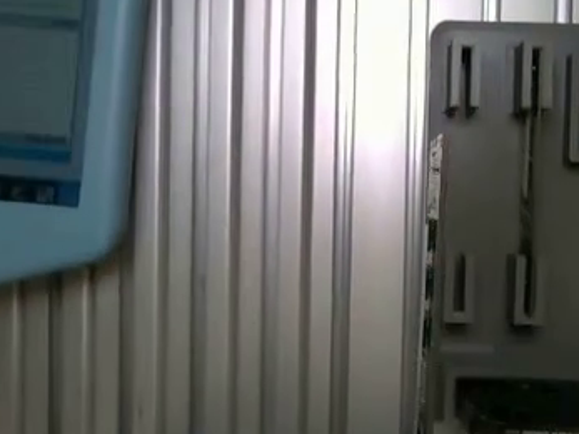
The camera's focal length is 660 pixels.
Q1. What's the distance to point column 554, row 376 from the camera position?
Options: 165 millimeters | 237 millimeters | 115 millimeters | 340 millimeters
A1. 340 millimeters

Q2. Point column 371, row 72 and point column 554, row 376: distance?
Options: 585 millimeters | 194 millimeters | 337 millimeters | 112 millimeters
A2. 194 millimeters

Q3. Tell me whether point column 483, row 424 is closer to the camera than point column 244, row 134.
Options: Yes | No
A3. Yes

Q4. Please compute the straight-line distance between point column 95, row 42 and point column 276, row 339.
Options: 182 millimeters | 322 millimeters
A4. 182 millimeters

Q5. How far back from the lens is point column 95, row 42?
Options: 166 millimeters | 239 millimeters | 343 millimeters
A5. 343 millimeters

